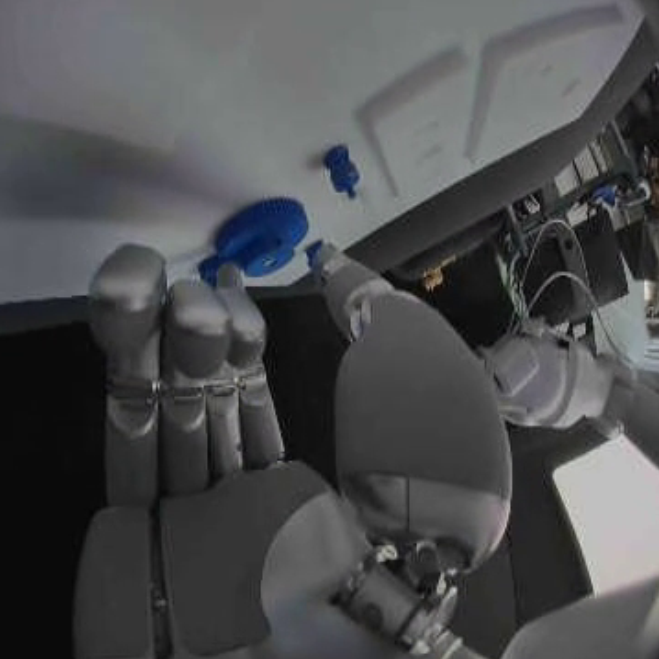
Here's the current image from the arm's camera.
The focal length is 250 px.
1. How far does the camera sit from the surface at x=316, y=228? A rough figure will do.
0.19 metres
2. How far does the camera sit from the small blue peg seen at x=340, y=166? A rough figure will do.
0.11 metres
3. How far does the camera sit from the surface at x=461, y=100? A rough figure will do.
0.09 metres
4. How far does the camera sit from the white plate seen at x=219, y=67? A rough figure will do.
0.05 metres
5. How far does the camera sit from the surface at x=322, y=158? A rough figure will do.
0.11 metres
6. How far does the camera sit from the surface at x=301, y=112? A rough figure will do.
0.08 metres
